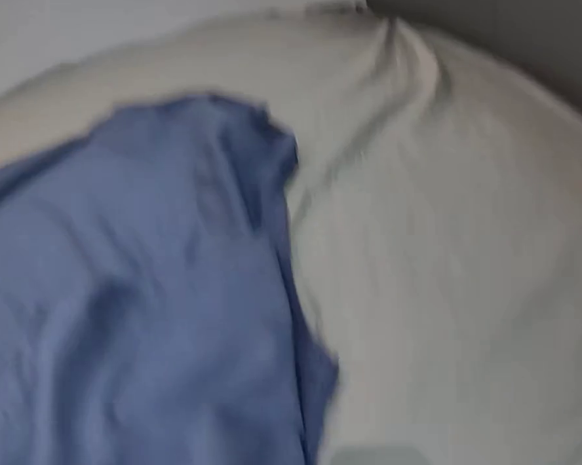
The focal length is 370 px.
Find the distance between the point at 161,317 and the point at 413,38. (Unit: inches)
I get 30.8 in.
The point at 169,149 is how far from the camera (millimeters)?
361 mm or so.
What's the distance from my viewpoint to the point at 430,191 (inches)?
Its depth is about 11.2 in.
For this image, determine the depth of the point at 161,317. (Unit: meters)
About 0.212 m.
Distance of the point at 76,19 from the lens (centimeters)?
It's roughly 103.1 cm from the lens.
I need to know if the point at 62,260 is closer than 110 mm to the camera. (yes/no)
No.
